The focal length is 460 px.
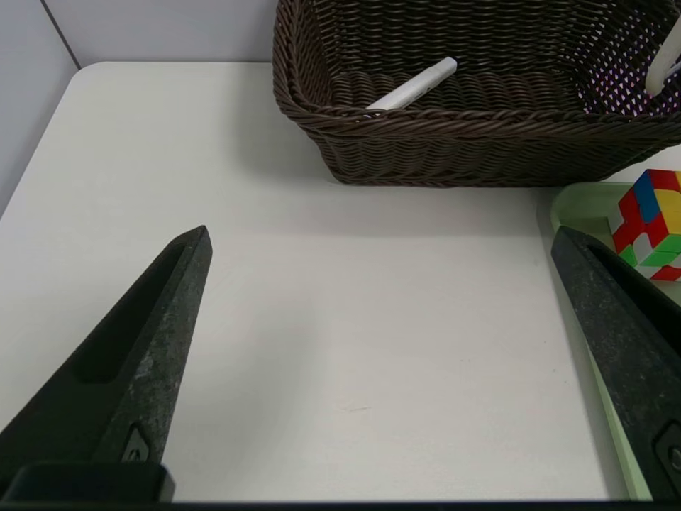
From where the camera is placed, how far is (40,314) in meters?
0.315

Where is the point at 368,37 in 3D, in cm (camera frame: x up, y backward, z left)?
(19.9, -41.4, -2.5)

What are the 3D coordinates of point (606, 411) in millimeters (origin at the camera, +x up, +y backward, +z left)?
(-95, -276, -161)

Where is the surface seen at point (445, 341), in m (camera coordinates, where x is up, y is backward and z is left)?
(-0.057, -0.304, -0.070)

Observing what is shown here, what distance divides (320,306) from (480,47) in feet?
0.938

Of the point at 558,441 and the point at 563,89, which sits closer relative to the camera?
the point at 558,441

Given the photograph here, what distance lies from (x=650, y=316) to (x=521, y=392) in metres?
0.217

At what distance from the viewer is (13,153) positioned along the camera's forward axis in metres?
0.385

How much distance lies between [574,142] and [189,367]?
28.7 centimetres

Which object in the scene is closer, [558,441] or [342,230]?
[558,441]

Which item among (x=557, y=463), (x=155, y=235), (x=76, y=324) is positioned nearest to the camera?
(x=557, y=463)

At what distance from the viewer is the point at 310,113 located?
0.275 metres

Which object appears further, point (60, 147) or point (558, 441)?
point (60, 147)

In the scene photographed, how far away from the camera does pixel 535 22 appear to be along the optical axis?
40.3cm

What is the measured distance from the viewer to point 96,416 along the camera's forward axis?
6.7 cm

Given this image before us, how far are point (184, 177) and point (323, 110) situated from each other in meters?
0.161

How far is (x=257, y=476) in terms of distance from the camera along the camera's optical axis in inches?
10.30

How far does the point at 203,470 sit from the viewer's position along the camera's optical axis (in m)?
0.264

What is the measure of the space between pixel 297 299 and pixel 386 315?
6.2cm

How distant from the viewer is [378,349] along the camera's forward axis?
30.2cm

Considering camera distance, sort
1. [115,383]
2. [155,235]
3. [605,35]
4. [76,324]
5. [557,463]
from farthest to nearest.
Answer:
[605,35] → [155,235] → [76,324] → [557,463] → [115,383]

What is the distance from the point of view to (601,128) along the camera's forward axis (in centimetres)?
27.3

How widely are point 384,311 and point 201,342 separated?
125 millimetres
